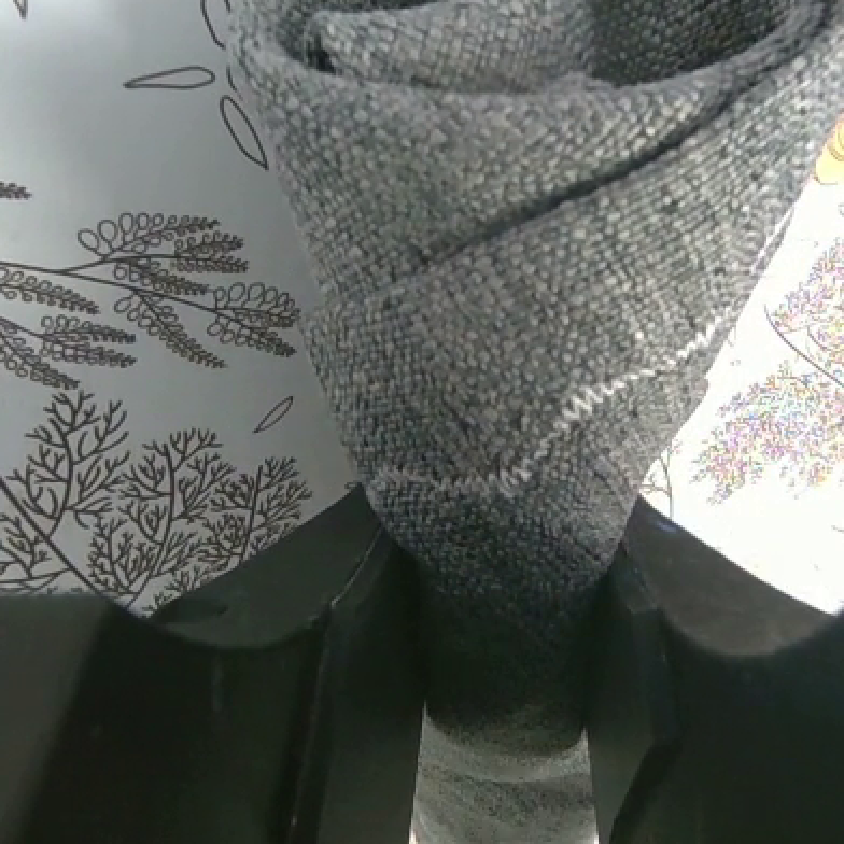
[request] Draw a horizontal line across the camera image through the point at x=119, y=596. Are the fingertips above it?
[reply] yes
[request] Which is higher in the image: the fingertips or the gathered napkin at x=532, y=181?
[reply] the gathered napkin at x=532, y=181
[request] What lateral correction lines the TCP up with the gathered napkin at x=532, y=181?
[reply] 4mm to the right
